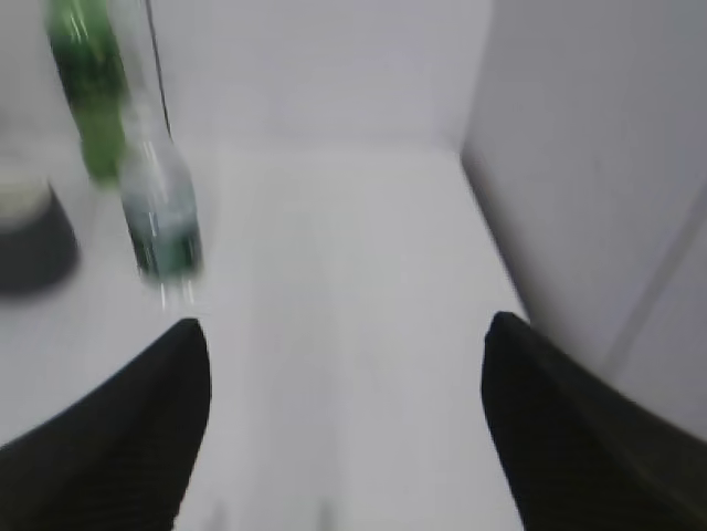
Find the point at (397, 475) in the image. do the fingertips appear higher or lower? Higher
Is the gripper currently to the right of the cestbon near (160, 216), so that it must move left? Yep
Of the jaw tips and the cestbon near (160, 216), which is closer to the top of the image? The cestbon near (160, 216)
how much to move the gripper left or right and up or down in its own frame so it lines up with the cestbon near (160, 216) 15.0 cm left, 9.0 cm down
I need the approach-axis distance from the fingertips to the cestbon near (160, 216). Around 32.1 cm
